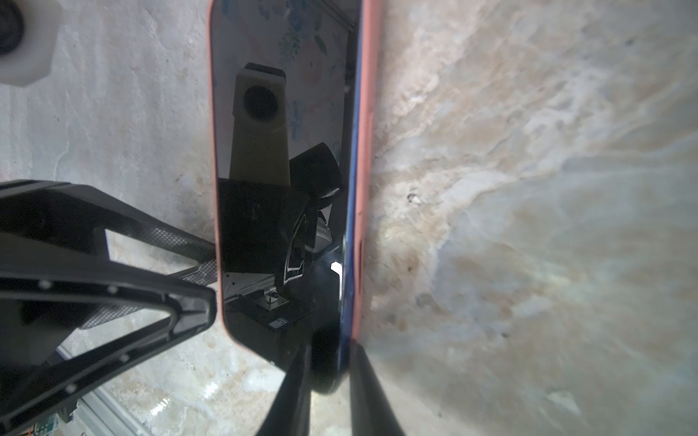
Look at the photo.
fingertips to the pink case @ (368, 113), full move in tool frame pls
Give it in mm. Answer in a sentence.

14 millimeters right, 80 millimeters up and 28 millimeters forward to get there.

